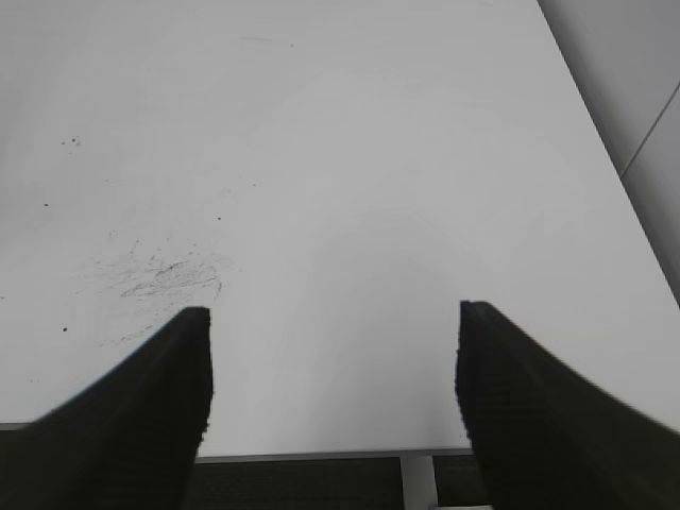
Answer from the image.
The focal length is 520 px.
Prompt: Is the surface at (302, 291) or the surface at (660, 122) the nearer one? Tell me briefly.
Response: It's the surface at (302, 291).

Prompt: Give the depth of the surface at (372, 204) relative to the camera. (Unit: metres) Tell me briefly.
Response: 0.449 m.

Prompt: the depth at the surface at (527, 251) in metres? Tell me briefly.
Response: The depth is 0.423 m.

